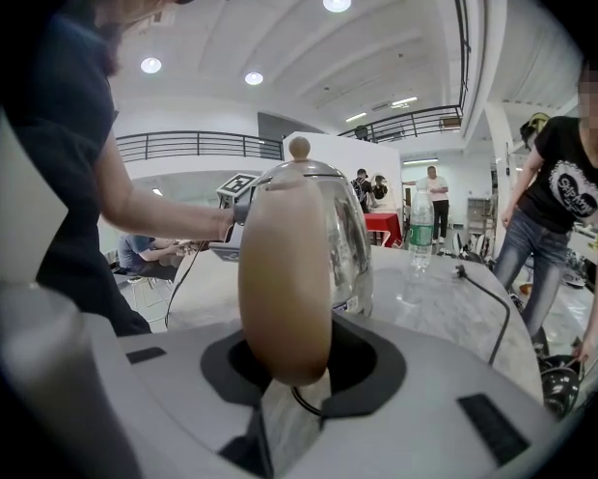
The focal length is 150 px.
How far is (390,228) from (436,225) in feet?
6.791

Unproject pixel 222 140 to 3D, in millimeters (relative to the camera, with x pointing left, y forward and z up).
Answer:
(2520, 3897, 3197)

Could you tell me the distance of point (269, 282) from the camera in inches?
2.45

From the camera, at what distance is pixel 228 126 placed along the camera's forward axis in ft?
12.691

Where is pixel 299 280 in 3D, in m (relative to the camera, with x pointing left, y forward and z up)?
(0.000, 0.062, -0.018)

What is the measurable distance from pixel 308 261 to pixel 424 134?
5.265m

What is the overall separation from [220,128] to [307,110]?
13.087ft

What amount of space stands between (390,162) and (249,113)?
16.421 feet

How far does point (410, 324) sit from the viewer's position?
172 mm

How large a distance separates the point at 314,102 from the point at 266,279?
7.967 m

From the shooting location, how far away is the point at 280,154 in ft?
16.860

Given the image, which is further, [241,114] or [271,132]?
[271,132]

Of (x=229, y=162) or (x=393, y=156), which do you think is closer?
(x=393, y=156)

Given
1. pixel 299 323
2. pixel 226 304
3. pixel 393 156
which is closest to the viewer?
pixel 299 323

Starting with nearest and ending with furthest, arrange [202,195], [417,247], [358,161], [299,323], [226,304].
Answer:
[299,323] < [226,304] < [417,247] < [358,161] < [202,195]

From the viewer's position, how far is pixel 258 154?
4.717 m

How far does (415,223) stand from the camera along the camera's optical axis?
12.44 inches

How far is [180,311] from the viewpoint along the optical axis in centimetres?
24.7

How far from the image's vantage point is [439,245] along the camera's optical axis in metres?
2.223

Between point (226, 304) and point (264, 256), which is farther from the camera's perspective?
point (226, 304)

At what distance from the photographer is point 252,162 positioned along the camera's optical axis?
178.93 inches

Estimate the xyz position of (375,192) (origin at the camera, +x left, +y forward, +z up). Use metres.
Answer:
(-1.800, 3.082, 1.103)

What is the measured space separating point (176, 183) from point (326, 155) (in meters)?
4.989
